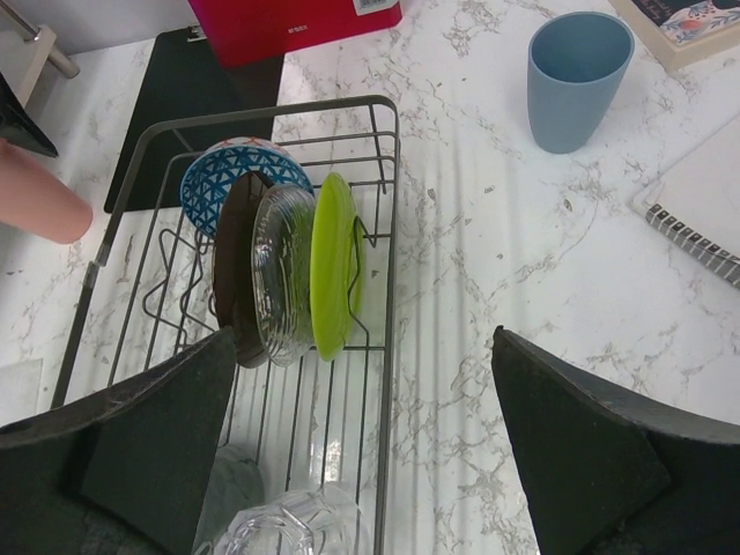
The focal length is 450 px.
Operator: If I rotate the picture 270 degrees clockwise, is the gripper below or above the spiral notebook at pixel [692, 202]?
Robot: below
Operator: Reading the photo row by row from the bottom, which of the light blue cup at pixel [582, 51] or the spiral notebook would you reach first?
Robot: the spiral notebook
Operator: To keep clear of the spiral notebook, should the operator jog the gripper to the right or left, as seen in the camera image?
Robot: left
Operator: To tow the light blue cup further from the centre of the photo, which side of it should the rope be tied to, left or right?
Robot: right
